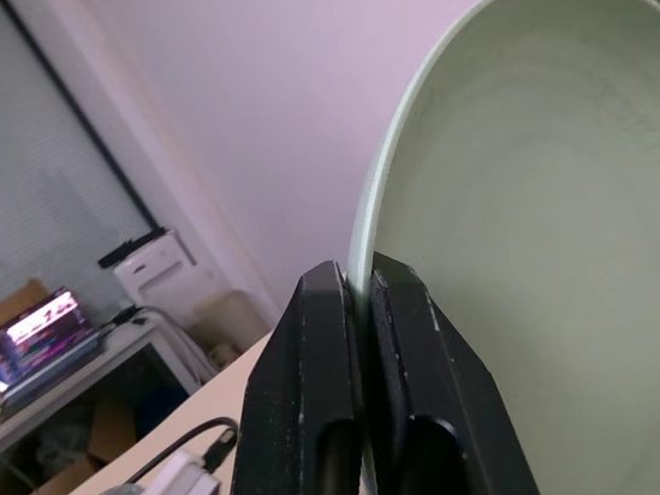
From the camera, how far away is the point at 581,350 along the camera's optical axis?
14.4 centimetres

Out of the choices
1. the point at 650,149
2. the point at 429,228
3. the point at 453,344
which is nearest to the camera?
the point at 453,344

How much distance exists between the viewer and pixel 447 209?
12.5 centimetres

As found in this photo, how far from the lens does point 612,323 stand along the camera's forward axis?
0.151 m

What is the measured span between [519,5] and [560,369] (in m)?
0.100

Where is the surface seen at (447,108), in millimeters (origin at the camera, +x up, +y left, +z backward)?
(35, -29, -120)

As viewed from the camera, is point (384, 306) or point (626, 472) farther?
point (626, 472)

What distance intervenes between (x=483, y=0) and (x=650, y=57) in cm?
7.8

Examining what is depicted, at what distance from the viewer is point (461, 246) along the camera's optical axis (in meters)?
0.127

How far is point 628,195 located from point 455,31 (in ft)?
0.329

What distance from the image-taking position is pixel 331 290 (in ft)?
0.250

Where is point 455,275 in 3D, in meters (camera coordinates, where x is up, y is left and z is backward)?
(-0.007, -0.032, -0.125)

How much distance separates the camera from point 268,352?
0.225 feet

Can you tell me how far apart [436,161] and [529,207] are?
0.039 meters

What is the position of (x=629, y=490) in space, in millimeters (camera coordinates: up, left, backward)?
(-72, -88, -145)

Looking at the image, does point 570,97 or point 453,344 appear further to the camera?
point 570,97

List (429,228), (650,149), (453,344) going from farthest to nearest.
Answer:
(650,149) > (429,228) > (453,344)

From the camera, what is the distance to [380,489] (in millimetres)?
68

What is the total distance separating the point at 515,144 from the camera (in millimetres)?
142

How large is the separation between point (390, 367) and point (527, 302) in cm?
8.3

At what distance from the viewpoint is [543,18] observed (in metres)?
0.131

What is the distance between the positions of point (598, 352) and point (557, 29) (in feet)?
0.313
